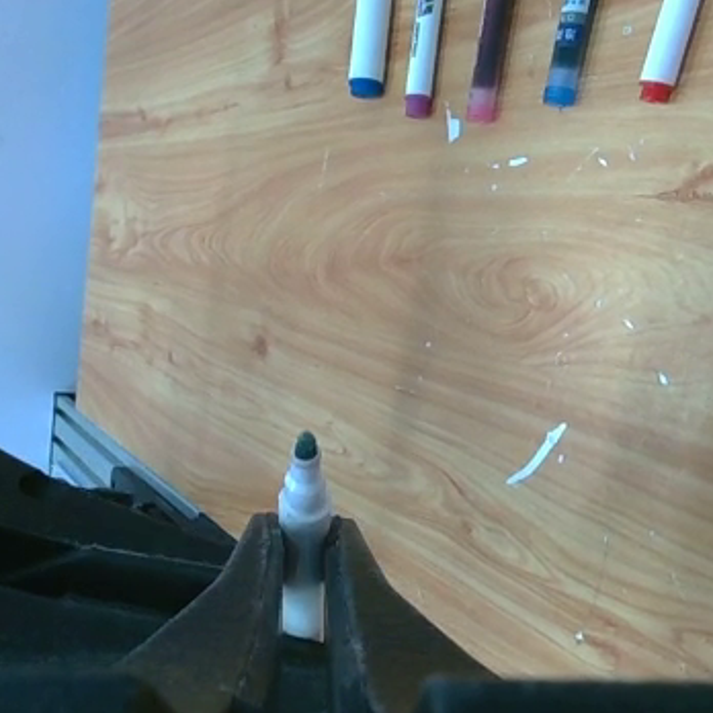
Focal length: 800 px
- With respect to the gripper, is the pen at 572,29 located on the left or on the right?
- For the pen at 572,29, it's right.
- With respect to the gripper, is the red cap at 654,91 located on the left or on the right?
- For the red cap at 654,91, it's right.
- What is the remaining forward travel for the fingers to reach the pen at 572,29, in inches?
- Roughly 7.2 in.
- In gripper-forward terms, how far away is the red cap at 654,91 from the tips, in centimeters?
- 14.7 cm or so.
